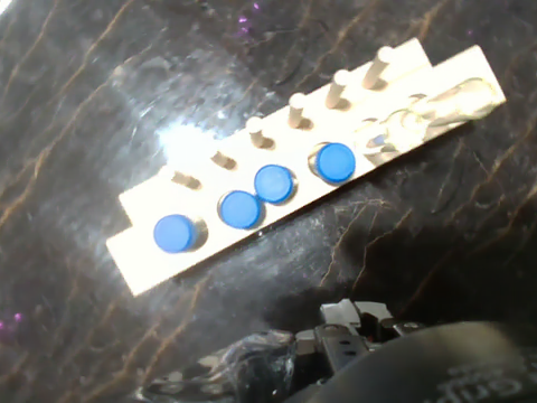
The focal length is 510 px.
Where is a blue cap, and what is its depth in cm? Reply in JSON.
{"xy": [239, 208], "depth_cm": 28.3}
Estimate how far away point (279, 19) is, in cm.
37.2
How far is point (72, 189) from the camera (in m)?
0.372
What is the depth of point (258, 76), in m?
0.372
